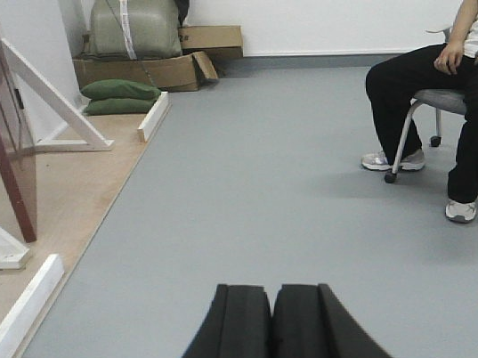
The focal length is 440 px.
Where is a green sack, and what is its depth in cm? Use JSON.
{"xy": [110, 88], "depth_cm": 278.8}
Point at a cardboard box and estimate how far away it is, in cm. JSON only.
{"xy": [220, 42], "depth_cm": 334.9}
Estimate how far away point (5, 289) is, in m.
1.46
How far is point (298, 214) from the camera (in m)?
1.84
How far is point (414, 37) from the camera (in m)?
3.61
